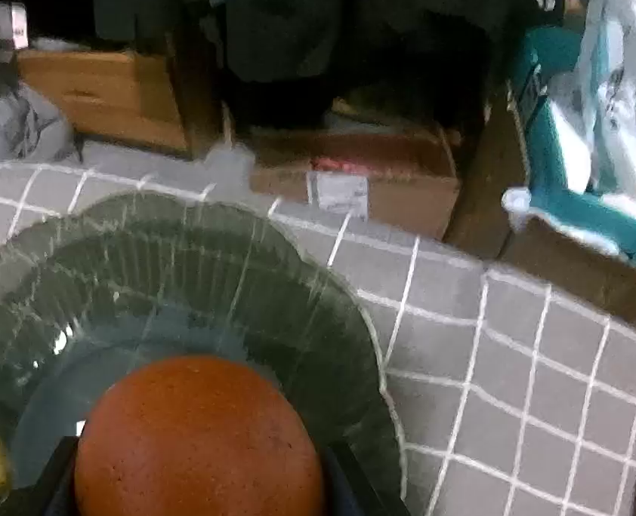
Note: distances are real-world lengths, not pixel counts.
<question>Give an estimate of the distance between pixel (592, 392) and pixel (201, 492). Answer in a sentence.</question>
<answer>Going straight from pixel (592, 392) to pixel (201, 492) covers 220 millimeters.</answer>
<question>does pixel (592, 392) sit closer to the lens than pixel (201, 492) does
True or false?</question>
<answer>False</answer>
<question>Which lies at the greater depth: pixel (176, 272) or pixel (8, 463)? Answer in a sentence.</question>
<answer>Between pixel (176, 272) and pixel (8, 463), the greater distance from the camera belongs to pixel (176, 272).</answer>
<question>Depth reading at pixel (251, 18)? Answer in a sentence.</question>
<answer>Pixel (251, 18) has a depth from the camera of 372 millimeters.</answer>
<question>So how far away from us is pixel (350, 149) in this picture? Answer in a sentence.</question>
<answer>The camera sees pixel (350, 149) at a depth of 664 millimeters.</answer>
